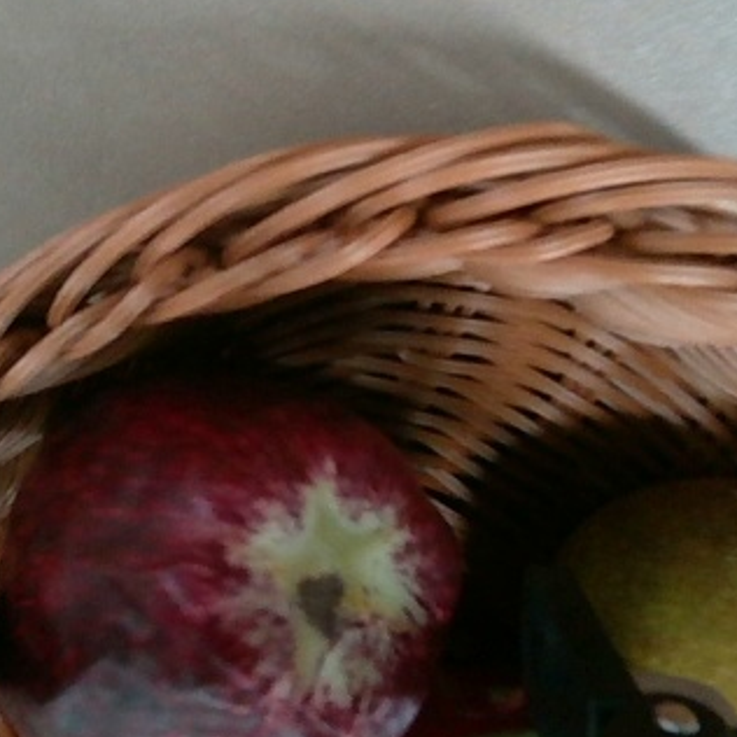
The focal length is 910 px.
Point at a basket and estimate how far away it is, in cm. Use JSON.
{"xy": [577, 318], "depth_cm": 17.0}
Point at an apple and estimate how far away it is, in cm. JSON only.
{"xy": [229, 579], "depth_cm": 12.9}
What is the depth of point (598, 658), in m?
0.118
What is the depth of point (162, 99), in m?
0.175
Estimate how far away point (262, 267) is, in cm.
11.3
